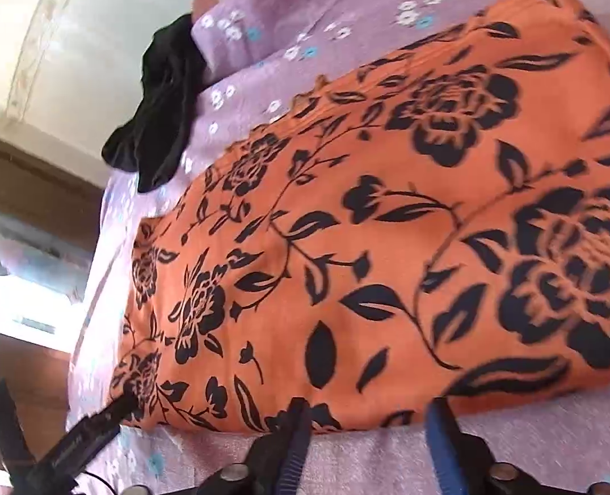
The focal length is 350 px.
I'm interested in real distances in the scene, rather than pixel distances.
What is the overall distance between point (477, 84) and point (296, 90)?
0.255 m

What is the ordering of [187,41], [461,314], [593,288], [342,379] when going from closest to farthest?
[593,288], [461,314], [342,379], [187,41]

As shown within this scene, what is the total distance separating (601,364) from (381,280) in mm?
81

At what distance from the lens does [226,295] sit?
189mm

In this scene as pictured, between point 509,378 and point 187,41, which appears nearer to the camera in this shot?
point 509,378

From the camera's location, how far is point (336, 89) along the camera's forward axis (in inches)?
9.06

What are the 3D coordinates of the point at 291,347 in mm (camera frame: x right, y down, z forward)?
(-6, 41, 140)

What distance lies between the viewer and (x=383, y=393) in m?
0.109

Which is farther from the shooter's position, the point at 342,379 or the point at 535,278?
the point at 342,379

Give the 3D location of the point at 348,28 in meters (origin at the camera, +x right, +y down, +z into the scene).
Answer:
(0.037, -0.258, 0.347)

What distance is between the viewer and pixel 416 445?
124 millimetres

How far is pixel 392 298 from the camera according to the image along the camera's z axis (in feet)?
0.387

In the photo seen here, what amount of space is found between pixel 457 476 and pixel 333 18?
475 mm

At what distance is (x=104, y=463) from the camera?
1.149 feet

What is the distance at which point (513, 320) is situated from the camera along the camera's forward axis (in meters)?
0.088

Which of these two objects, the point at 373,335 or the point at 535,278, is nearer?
the point at 535,278

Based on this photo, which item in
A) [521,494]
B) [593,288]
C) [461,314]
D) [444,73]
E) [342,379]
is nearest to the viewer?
[521,494]

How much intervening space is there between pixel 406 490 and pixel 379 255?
0.329 ft

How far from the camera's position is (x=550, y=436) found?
9.0cm

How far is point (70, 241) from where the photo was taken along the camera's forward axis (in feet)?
3.416

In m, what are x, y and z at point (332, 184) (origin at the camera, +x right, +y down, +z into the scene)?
(0.013, -0.030, 0.165)

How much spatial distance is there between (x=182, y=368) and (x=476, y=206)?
0.189 meters

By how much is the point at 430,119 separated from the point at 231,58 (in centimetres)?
49.3
